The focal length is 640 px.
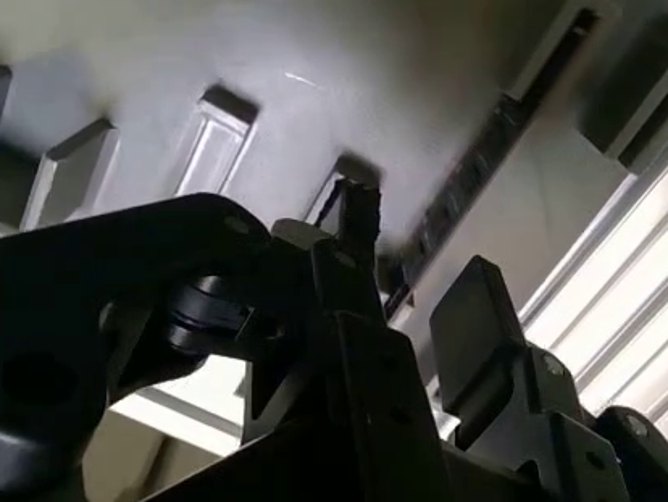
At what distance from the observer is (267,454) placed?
0.077 m

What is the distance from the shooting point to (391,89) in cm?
20.7

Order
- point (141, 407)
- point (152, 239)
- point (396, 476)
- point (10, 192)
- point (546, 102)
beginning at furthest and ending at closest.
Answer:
point (141, 407)
point (10, 192)
point (546, 102)
point (152, 239)
point (396, 476)

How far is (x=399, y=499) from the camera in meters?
0.066

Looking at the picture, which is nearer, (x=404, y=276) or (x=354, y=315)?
(x=354, y=315)

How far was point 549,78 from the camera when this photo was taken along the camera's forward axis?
179 mm

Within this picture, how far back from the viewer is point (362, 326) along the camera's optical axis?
0.094 metres

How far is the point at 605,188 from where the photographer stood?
0.709 feet

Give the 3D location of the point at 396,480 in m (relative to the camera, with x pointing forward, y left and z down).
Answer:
(0.069, -0.007, 0.025)

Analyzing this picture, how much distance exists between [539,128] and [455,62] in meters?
0.036

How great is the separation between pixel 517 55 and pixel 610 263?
0.293 ft

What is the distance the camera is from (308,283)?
0.106 m

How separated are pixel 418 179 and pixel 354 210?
8.6 cm

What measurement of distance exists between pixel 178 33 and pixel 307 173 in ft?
0.192

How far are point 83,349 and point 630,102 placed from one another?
174 mm

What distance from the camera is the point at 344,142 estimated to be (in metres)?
0.215

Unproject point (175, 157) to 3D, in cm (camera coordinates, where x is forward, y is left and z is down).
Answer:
(21.9, 5.2, -3.1)

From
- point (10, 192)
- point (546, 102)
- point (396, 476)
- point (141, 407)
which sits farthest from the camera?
point (141, 407)

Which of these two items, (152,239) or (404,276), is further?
(404,276)

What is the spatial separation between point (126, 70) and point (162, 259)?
0.138m

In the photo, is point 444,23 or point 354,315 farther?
point 444,23

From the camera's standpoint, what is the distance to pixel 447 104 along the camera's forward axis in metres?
0.207

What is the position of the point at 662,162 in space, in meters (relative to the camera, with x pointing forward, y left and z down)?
(0.217, -0.116, -0.031)
